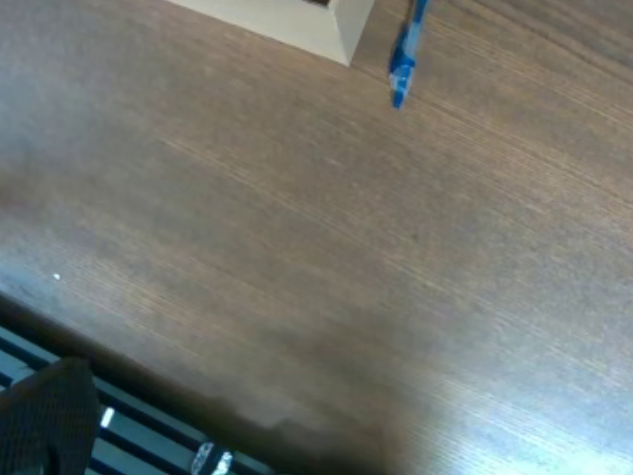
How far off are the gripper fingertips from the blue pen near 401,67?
12.0 in.

